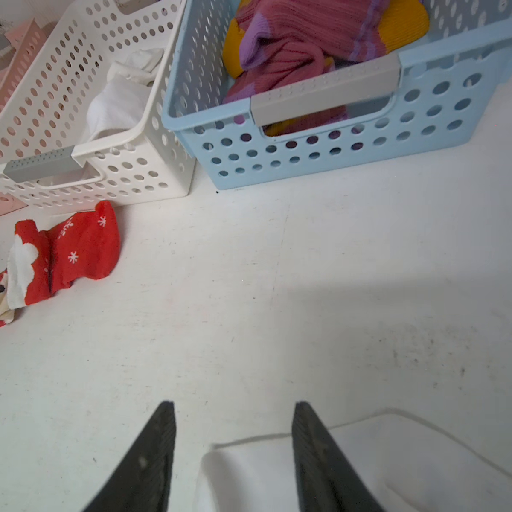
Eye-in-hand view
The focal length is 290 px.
> Tell me: which way should the gripper move sideways to avoid the blue basket @ (452, 68), left or right?
left
> Quick check: is the white basket @ (141, 166) more than 10 centimeters away from the fingertips on the gripper, as the crow flies?
Yes.
> Considering only the image's vertical axis, to reach the white basket @ (141, 166), which way does the blue basket @ (452, 68) need to move?
down
